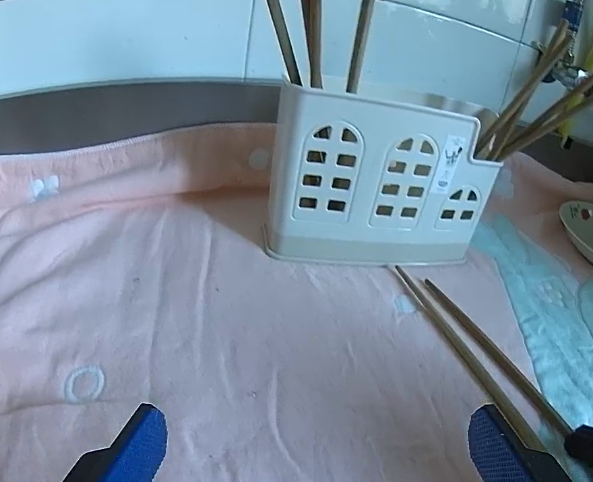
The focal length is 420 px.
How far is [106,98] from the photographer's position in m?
0.364

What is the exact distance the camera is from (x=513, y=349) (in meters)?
0.282

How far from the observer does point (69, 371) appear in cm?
21.5

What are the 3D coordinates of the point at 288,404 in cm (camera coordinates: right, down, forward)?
(-0.5, 9.2, 22.1)

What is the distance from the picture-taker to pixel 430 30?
16.26 inches

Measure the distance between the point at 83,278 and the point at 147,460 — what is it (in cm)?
22.8

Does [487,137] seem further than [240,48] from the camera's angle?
No

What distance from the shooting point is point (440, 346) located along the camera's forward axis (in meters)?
0.276

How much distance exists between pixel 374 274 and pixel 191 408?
190mm

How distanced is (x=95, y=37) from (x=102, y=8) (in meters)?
0.031

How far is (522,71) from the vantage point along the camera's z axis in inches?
18.01

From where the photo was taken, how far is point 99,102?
1.193ft

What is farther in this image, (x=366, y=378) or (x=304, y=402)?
(x=366, y=378)

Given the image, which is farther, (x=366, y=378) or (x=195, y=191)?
(x=195, y=191)

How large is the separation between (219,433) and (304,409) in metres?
0.051

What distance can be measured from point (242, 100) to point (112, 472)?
0.377 meters

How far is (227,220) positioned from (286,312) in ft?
0.427

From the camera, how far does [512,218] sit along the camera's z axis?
19.17 inches

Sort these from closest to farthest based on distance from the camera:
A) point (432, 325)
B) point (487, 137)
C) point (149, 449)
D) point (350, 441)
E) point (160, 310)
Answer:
point (149, 449) < point (350, 441) < point (160, 310) < point (432, 325) < point (487, 137)

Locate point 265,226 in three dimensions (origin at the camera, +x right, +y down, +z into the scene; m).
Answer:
(-0.028, -0.013, 0.368)

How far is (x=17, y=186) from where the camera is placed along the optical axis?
1.176 feet

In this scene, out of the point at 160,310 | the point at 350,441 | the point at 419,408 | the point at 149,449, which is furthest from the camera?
the point at 160,310

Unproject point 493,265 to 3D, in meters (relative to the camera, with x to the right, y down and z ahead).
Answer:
(0.197, 0.021, 0.382)
